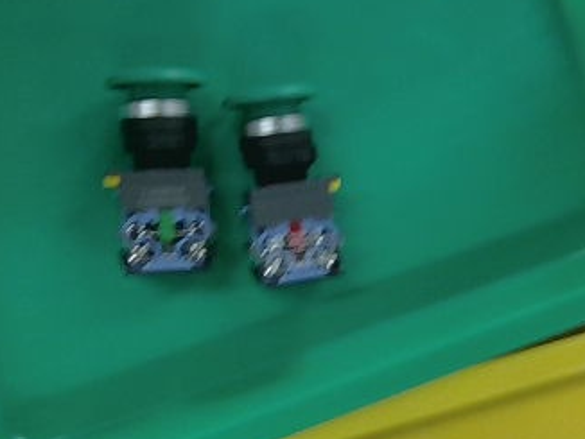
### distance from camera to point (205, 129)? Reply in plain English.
Point (205, 129) sits about 344mm away.

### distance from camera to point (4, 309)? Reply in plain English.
Point (4, 309) sits about 331mm away.

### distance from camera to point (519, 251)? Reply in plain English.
Point (519, 251) sits about 365mm away.

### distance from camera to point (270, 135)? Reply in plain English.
Point (270, 135) sits about 320mm away.

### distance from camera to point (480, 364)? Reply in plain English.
Point (480, 364) sits about 331mm away.

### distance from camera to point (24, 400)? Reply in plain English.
Point (24, 400) sits about 331mm away.

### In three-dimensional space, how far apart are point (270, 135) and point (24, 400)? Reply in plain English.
Best guess: 142mm.

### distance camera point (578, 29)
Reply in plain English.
Depth: 367mm.

